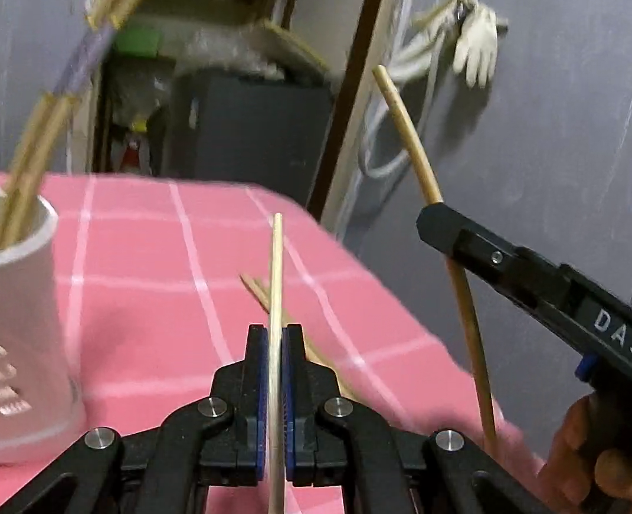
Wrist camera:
less depth (the open doorway at (239, 52) vs the point at (400, 352))	The point at (400, 352).
distance from the open doorway at (239, 52) to the point at (225, 131)	313 mm.
the point at (225, 131) vs the point at (156, 331) farther	The point at (225, 131).
the point at (378, 270) distance from viewpoint	1090 mm.
